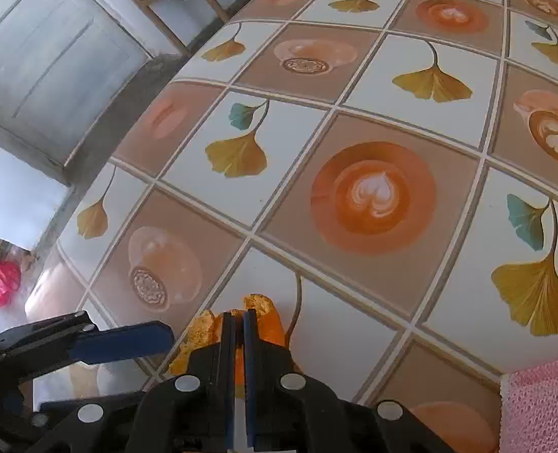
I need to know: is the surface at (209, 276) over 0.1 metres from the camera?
yes

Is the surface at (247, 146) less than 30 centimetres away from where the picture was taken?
yes

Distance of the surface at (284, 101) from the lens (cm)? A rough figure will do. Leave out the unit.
21

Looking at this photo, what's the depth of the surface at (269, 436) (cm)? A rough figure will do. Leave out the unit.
6

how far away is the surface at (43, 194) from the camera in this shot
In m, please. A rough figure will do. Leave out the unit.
1.13

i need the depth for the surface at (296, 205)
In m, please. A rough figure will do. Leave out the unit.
0.17

